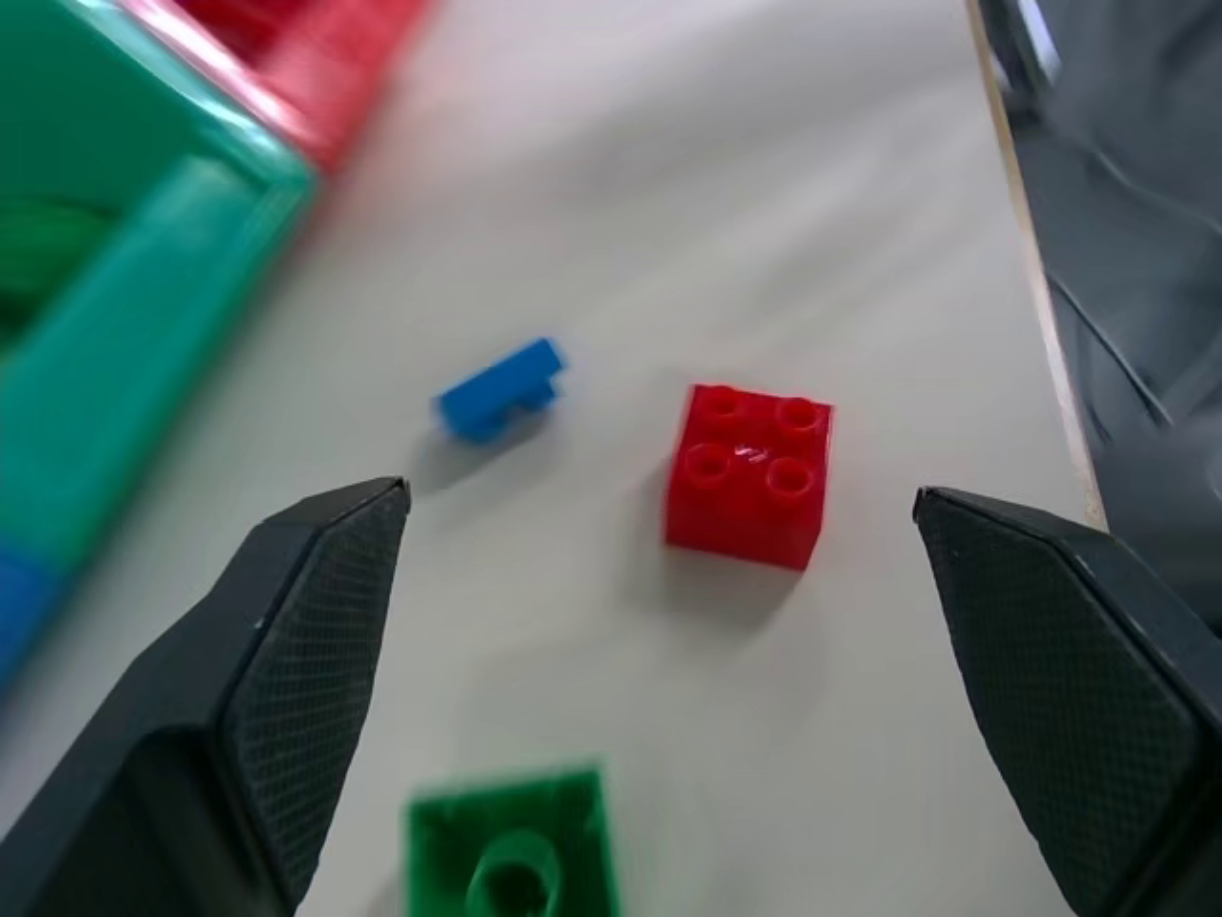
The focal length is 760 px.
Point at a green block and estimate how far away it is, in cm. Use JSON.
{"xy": [512, 860], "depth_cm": 11.4}
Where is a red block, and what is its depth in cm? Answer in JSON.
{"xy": [749, 476], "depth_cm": 15.6}
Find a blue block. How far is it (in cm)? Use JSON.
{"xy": [501, 388], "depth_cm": 18.1}
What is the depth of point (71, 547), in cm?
15.4
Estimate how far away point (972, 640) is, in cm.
9.0
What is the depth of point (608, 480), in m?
0.177
